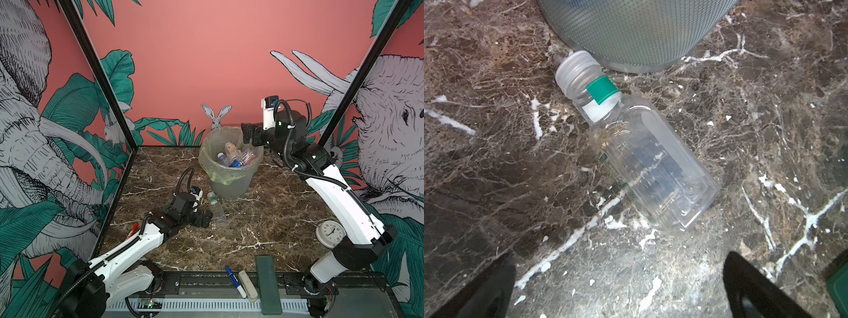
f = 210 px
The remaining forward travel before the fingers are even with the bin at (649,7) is 12.3 centimeters.
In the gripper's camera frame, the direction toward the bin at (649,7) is up.
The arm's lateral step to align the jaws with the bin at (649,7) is 2.6 centimeters right.
